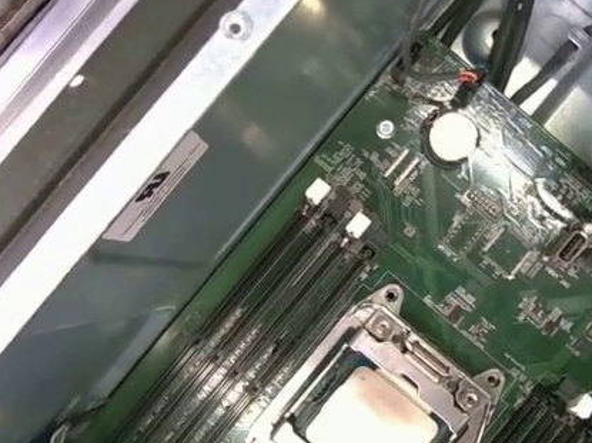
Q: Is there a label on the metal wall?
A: Yes, there is.
Q: From the camera's point of view, is the silver cpu cover at (445, 359) or the spot at pixel (74, 94) farther away? Answer in a sentence.
A: It would be the silver cpu cover at (445, 359).
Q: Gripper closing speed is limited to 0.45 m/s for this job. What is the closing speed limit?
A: 0.45 m/s
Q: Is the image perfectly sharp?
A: No, it looks somewhat soft and blurry, with fine details smeared.
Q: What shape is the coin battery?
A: It is round, like a flat disc.
